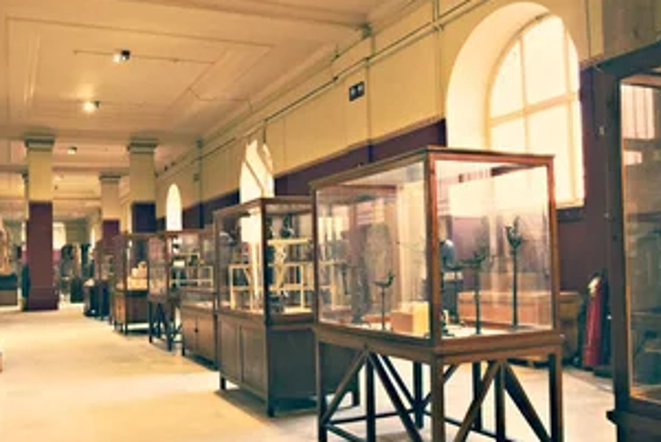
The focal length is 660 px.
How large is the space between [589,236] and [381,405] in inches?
127

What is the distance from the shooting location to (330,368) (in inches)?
218

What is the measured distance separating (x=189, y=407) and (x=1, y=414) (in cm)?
174

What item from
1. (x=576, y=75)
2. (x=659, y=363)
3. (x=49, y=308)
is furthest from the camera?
(x=49, y=308)

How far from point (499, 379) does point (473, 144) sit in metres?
6.04

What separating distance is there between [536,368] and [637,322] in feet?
18.8

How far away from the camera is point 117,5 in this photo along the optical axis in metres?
9.71

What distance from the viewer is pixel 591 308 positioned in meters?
7.24

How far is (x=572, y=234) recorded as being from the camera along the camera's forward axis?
7819mm

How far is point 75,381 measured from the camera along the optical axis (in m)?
7.36

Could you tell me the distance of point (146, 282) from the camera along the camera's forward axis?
41.4ft

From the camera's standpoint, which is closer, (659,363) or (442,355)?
(659,363)

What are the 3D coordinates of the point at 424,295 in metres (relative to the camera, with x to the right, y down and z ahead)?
(0.58, 0.48, 4.28)

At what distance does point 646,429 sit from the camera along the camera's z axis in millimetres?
2111

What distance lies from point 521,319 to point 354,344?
41.3 inches

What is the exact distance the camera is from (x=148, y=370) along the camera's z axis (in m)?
8.12

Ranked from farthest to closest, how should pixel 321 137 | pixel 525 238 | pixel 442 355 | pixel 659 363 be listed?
pixel 321 137, pixel 525 238, pixel 442 355, pixel 659 363

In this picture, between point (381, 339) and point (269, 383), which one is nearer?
point (381, 339)

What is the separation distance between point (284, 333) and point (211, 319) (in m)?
2.74

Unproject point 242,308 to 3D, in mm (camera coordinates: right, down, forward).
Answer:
(-894, 884, 6508)

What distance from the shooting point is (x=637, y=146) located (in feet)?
7.43

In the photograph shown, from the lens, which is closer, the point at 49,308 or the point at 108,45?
the point at 108,45

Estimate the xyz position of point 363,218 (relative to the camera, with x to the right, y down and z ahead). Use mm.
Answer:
(230, -9, 5086)
